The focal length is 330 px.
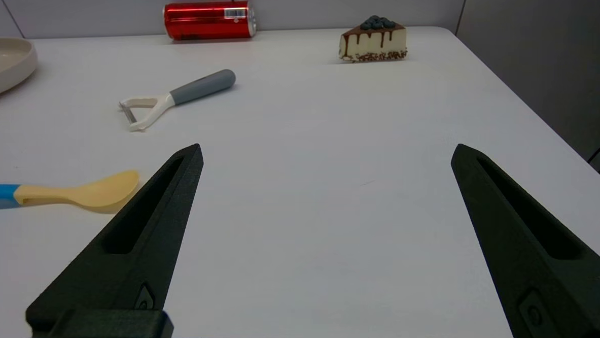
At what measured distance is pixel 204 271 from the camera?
21.1 cm

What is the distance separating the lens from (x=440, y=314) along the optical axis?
0.18 m

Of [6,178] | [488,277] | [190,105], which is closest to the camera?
[488,277]

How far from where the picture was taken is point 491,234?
0.10m

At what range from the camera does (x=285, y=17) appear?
0.61 m

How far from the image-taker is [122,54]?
21.46 inches

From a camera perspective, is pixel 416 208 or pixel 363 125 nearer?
pixel 416 208

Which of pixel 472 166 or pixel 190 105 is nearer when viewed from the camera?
pixel 472 166

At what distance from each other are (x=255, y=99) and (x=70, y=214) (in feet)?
0.75

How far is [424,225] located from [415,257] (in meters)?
0.03

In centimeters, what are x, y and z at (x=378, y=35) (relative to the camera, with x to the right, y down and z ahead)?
(11.3, -19.4, 47.4)

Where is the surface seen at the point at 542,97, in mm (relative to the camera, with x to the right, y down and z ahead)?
(507, -149, 684)

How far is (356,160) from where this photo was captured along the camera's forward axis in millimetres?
299

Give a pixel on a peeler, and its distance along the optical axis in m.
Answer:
[176,98], 0.386 m

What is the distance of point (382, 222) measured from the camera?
24.0 centimetres

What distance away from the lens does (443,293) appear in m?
0.20

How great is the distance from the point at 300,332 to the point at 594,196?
250mm

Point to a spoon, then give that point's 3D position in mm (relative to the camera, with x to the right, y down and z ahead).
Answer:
[57,193], at (-196, 20, 261)

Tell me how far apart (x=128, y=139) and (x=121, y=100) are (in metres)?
0.10
